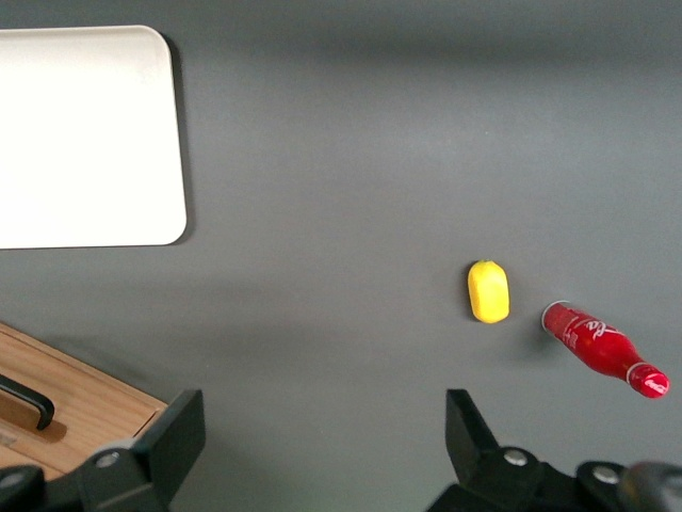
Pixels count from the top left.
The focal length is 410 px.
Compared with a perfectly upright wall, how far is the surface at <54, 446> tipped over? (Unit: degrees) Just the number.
19
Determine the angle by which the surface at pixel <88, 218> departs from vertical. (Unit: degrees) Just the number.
90
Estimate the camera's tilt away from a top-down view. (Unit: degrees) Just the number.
11
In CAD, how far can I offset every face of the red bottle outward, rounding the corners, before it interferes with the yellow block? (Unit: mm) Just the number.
65
